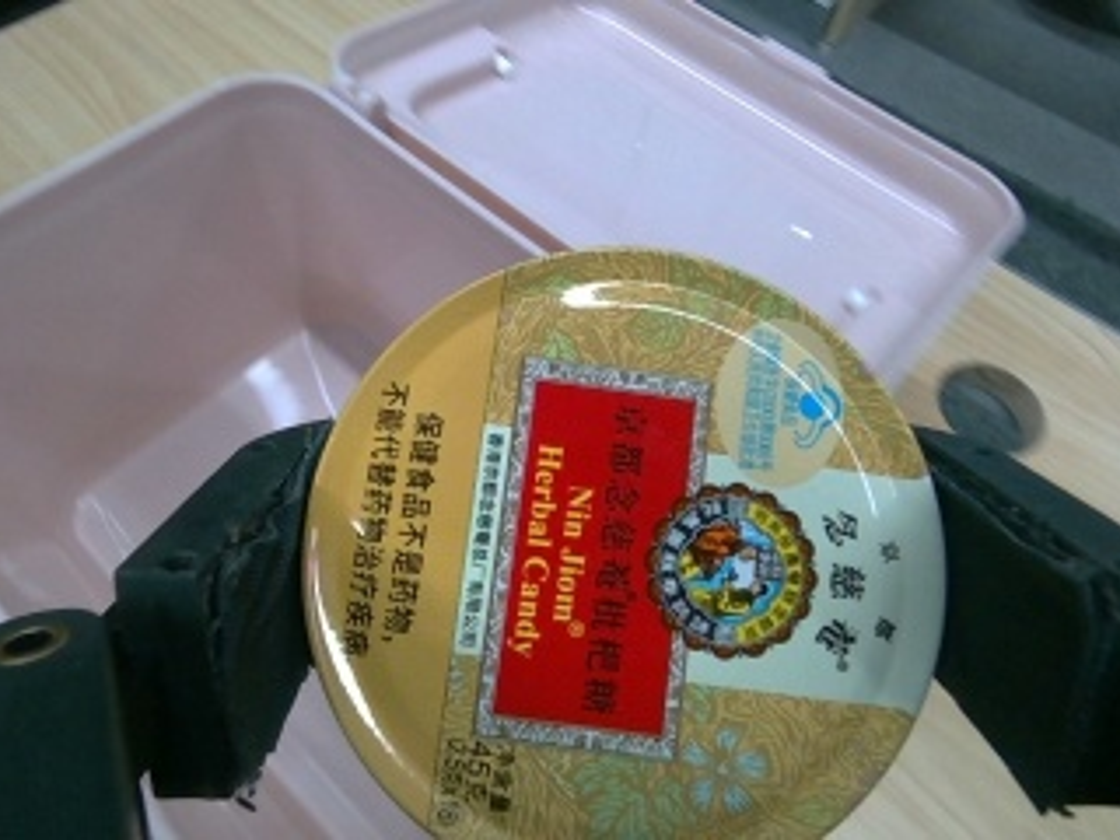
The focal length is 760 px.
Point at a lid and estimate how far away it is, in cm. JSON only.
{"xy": [628, 547], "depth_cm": 7.7}
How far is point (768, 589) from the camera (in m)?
0.08
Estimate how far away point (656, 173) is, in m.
0.29
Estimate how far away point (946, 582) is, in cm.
8.0
